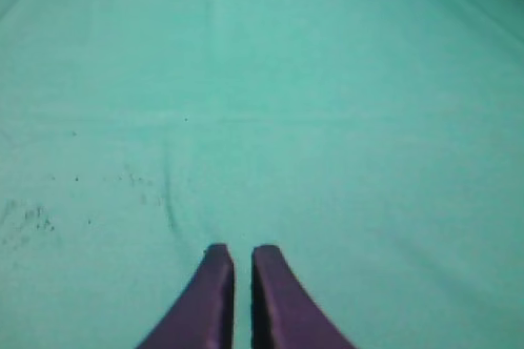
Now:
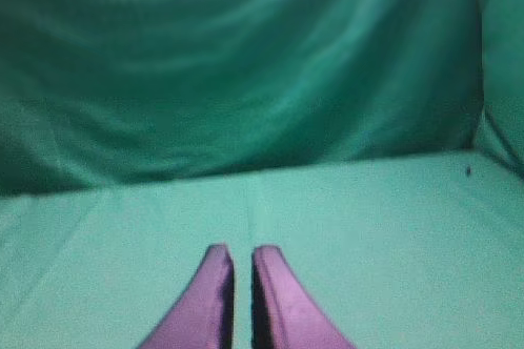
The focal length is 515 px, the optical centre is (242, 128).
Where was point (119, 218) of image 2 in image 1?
[61, 0]
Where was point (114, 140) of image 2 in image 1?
out of view
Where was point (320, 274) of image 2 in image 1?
[279, 62]
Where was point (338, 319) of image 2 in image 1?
[294, 103]
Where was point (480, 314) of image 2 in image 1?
[439, 101]
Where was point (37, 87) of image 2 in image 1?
out of view
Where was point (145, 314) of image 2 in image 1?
[92, 95]
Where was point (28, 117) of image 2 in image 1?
out of view
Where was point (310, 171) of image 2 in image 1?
out of view
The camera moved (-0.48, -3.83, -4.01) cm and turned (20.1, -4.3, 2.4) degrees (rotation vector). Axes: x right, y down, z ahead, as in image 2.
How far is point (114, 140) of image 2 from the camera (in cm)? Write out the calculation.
In image 1: out of view, so can't triangulate
Depth by eye ≈ 79.6 cm
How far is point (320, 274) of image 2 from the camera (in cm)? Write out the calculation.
In image 1: (279, 62)
Lens distortion: small
Without the rotation = (279, 62) rotated by (-20.1, 4.3, -2.4) degrees = (320, 243)
Shift in y = 243 - 274 = -31 px
Pixels from centre = 243 - 128 = 115 px
Depth = (focal length × move down - pixels from centre × move ahead) / shift = (515 × (-3.83) - 115 × (-4.01)) / (-31) = (-1972.45 - (-461.15)) / (-31) = -1511.3 / (-31) = 48.8 cm
